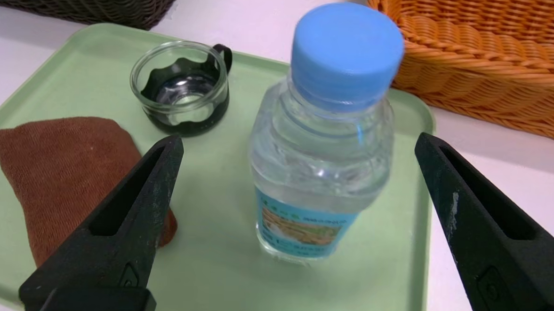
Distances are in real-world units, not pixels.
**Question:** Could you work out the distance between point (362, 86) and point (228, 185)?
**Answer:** They're about 0.184 m apart.

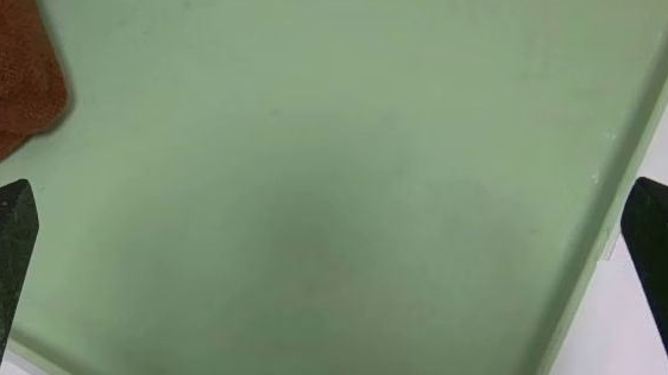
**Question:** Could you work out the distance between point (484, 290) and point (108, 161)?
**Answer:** They're about 0.132 m apart.

